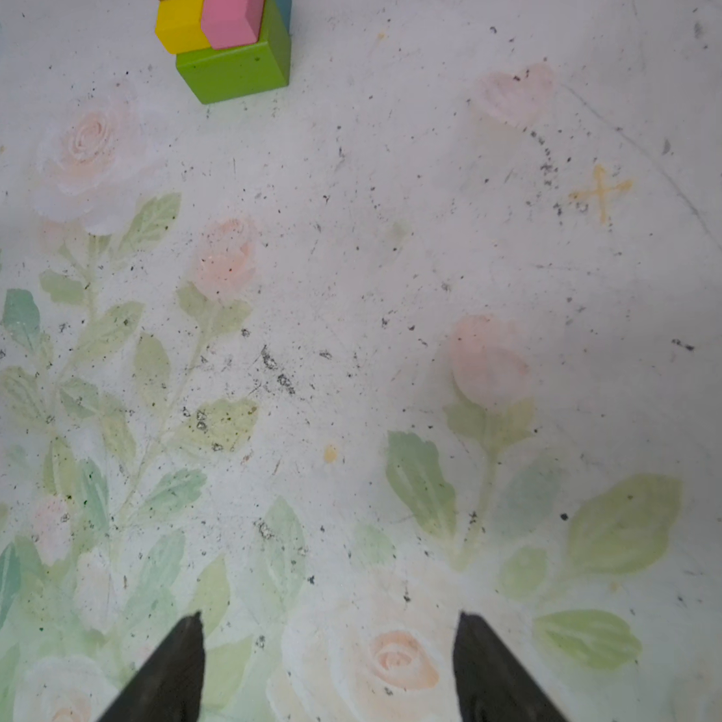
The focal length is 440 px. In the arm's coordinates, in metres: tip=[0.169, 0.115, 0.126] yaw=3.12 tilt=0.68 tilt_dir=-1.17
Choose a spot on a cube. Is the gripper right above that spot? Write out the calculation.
Cube: at (239, 71)
Going straight down, the gripper lands at: (404, 540)
Offset right in the image ≈ -0.087 m
Offset up in the image ≈ 0.247 m
Image right, in the arm's axes = (cos(yaw), sin(yaw)) = (cos(3.12), sin(3.12)) = (-1.000, 0.022)
Image up, in the arm's axes = (-sin(yaw), cos(yaw)) = (-0.022, -1.000)
Move = offset right × image right + offset up × image up = -0.087 × (-1.000, 0.022) + 0.247 × (-0.022, -1.000) = (0.082, -0.249) m
Goal = tip + move = (0.169, 0.115) + (0.082, -0.249) = (0.251, -0.134) m
Distance to move = √(0.082² + (-0.249)²) = 0.262 m
Lined up (within 0.02 m)? 0.262 ≥ 0.02, so no
